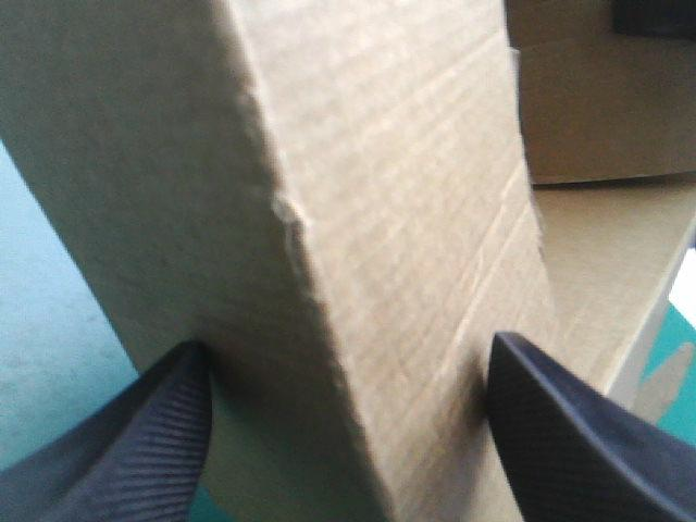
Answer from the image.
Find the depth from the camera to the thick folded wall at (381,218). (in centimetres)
Its depth is about 9.3 cm.
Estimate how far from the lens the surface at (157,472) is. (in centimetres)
Somewhere near 8.9 cm.
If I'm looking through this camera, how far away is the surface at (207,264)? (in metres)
About 0.096 m from the camera.
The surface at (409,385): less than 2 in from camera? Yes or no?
no
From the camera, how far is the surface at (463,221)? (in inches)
The surface at (463,221) sits about 4.9 in away.
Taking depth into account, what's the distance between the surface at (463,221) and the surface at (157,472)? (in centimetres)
They're about 7.9 cm apart.
